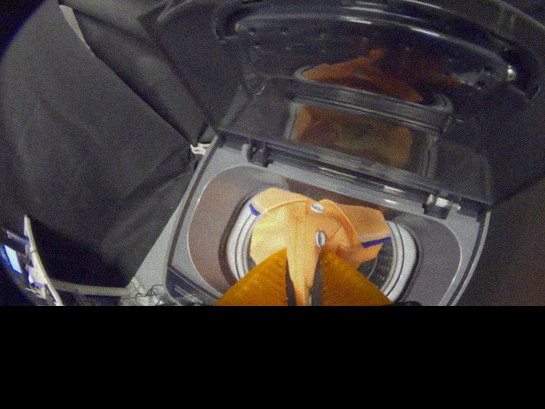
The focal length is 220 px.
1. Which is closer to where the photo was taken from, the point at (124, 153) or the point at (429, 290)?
the point at (429, 290)
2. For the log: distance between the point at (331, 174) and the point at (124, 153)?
around 940mm
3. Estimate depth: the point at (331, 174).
around 222mm
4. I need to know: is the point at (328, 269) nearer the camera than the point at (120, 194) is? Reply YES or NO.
YES
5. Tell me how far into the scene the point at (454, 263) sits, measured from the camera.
around 131mm
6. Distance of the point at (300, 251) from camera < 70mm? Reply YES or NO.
NO
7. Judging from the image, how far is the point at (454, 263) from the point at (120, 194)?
around 1179mm
